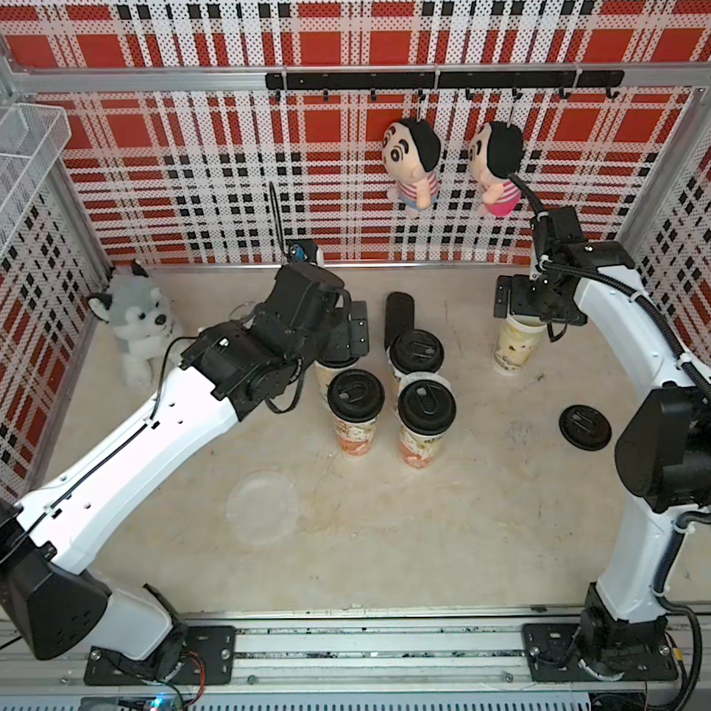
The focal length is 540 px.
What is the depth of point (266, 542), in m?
0.855
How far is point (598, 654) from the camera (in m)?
0.674
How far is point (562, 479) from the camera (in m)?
0.921
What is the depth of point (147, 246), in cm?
124.3
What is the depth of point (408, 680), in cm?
73.7
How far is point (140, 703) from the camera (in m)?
0.711
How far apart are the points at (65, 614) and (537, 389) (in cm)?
86.5
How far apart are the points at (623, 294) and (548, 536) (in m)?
0.453
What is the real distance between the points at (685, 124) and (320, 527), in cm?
96.1
